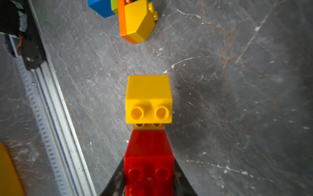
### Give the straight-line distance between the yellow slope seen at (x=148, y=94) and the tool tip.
5.5 cm.

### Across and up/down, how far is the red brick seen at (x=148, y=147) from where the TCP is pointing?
Left 0.2 cm, up 2.5 cm.

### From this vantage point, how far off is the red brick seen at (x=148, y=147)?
7.7 cm.

